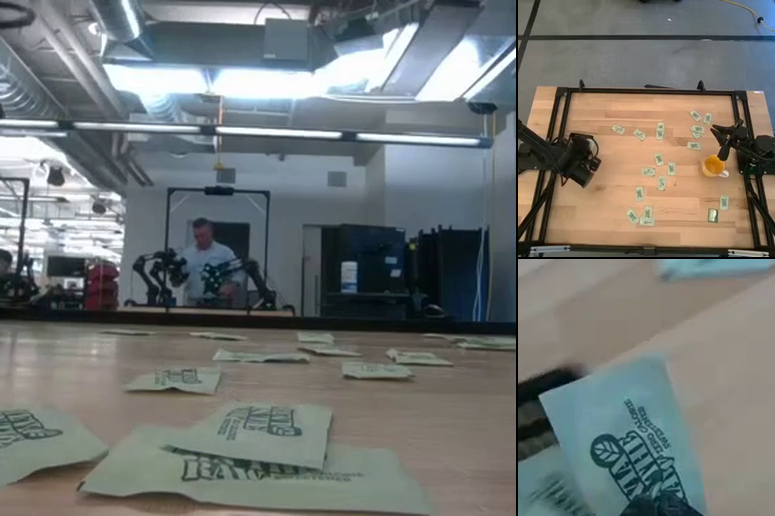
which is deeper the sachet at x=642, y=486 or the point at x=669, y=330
the point at x=669, y=330
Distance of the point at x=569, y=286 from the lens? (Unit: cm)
about 26.4 cm
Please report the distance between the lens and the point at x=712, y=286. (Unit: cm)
about 25.7 cm
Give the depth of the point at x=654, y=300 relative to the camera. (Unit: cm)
about 25.6 cm
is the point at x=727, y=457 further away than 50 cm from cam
no
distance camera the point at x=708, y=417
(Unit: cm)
about 22.3 cm
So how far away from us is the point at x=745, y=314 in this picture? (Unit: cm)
about 24.8 cm
